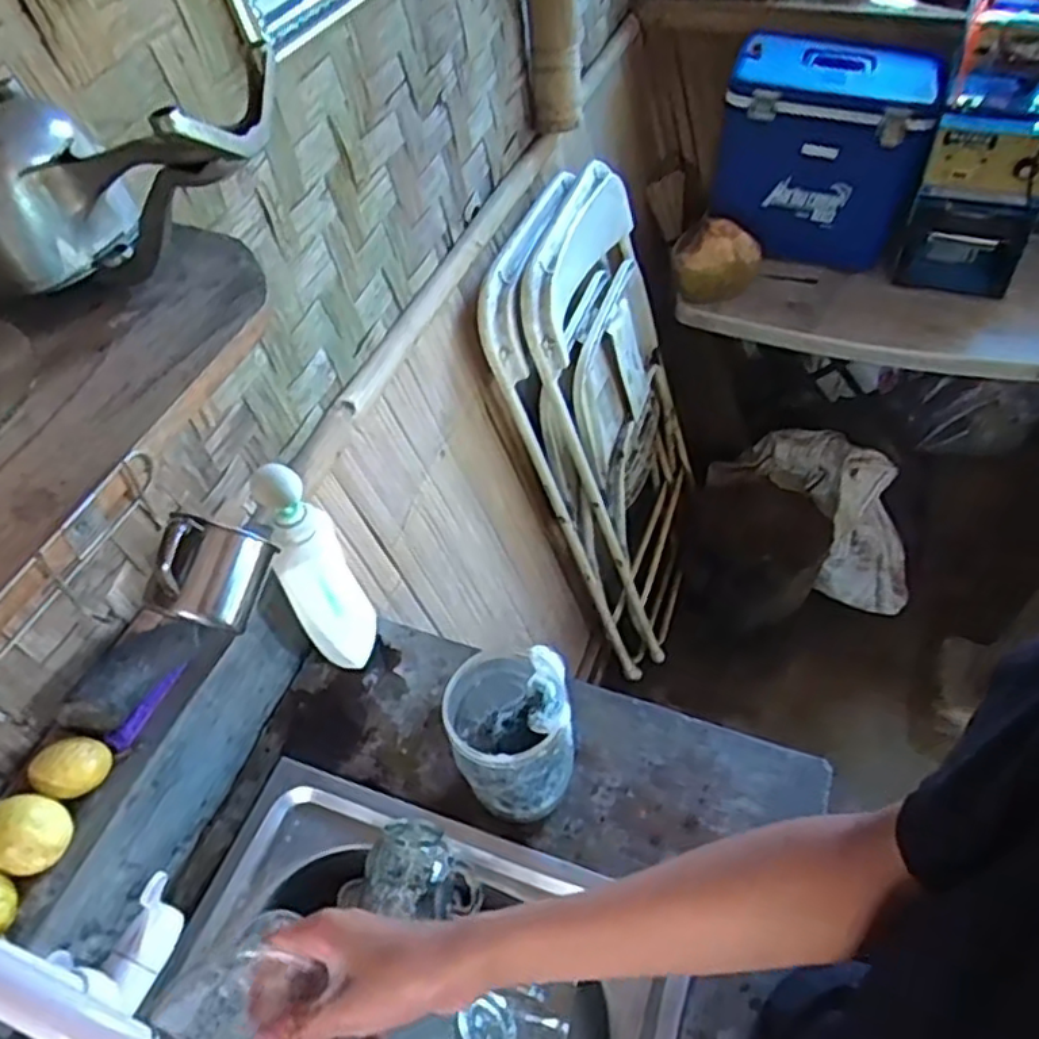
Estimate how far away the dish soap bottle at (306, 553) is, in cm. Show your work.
Opposite edges: (262, 465), (360, 670)
Actual span ≈ 21.1 cm
Apparent span = √((360 − 262)² + (670 − 465)²) = 227 px
Focal length ≈ 800 px
Distance = focal length × actual span / apparent span = 800 × 21.1 / 227 = 74.4 cm
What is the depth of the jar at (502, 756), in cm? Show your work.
Opposite edges: (507, 651), (508, 821)
Actual span ≈ 14.5 cm
Apparent span = √((508 − 507)² + (821 − 651)²) = 170 px
Distance = focal length × actual span / apparent span = 800 × 14.5 / 170 = 68.2 cm
